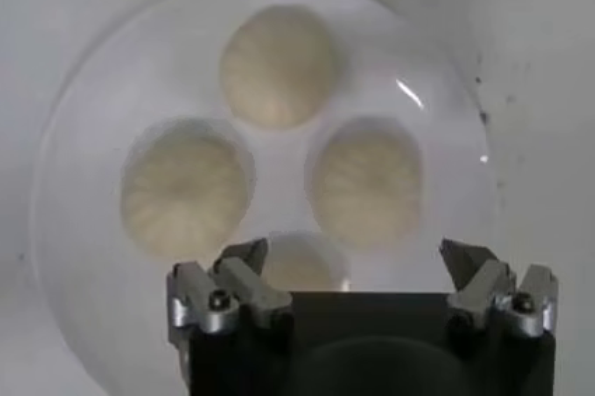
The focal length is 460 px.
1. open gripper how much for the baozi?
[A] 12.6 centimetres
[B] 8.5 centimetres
B
